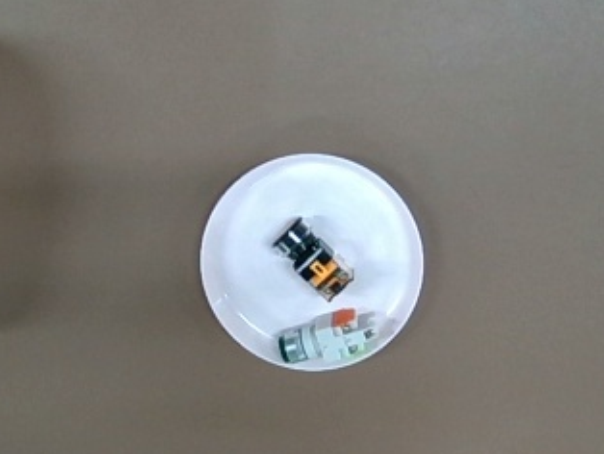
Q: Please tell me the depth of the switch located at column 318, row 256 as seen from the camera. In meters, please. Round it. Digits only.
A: 0.60
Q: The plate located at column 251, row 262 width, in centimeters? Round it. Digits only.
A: 19
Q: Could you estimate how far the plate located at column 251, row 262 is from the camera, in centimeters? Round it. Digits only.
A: 63
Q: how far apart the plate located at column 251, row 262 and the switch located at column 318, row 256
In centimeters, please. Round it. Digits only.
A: 7
